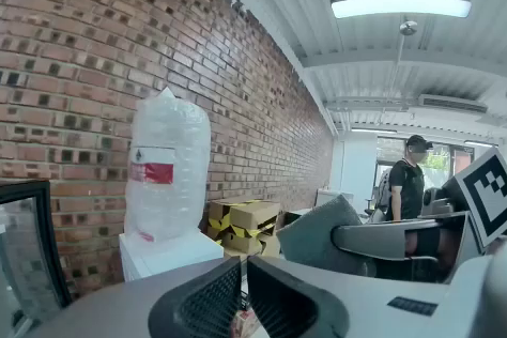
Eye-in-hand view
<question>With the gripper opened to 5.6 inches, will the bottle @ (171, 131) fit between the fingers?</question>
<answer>no</answer>
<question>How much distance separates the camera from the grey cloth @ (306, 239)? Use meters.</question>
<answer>The grey cloth @ (306, 239) sits about 0.167 meters away.</answer>
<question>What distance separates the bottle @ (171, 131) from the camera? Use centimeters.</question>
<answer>Maybe 41.0 centimeters.</answer>
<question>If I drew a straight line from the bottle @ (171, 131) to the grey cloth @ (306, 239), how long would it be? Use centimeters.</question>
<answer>roughly 40.8 centimeters</answer>
